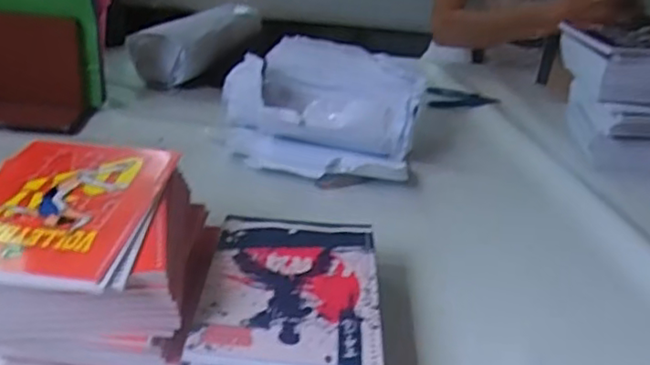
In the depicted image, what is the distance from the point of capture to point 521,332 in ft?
1.916

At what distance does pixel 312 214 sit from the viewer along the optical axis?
2.409ft

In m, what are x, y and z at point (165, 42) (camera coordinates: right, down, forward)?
(-0.251, -0.221, 1.003)

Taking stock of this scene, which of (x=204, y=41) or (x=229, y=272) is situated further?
(x=204, y=41)

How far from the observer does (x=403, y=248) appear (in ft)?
2.260

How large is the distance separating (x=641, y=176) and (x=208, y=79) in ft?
2.239

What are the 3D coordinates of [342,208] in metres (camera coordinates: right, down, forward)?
(0.021, 0.031, 0.752)

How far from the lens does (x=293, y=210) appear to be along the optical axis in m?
0.739

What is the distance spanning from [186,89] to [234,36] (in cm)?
12.5

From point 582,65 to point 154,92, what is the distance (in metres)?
0.661

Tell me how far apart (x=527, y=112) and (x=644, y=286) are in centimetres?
46.9

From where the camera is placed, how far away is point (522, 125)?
1.018 metres

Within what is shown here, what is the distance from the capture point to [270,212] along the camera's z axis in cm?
73.2

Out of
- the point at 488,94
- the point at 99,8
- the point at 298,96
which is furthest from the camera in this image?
the point at 488,94

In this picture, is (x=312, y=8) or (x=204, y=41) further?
(x=312, y=8)

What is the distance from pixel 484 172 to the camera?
2.874ft

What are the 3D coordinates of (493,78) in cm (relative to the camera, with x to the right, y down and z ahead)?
(32.1, -19.8, 121.4)

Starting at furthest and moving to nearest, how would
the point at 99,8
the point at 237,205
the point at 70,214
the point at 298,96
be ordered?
the point at 298,96, the point at 99,8, the point at 237,205, the point at 70,214

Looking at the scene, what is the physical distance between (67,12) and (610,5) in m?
0.816

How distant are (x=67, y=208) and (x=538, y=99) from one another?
2.735 ft

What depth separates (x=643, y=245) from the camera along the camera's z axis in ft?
2.358

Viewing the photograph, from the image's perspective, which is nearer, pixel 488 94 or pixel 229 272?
pixel 229 272

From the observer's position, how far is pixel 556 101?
1088 mm
